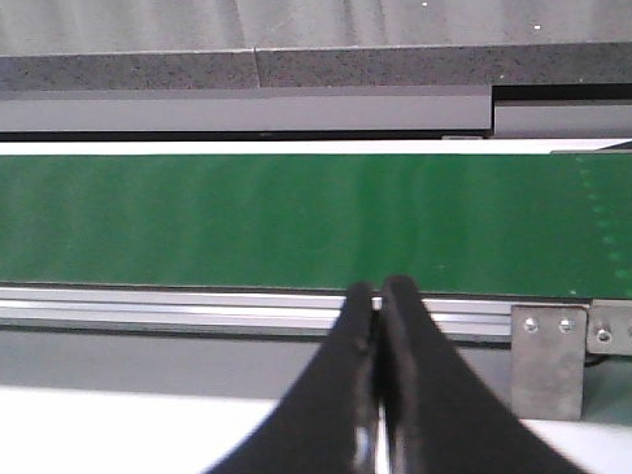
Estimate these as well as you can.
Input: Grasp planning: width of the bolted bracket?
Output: 3.4 cm
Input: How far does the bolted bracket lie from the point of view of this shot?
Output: 30.3 cm
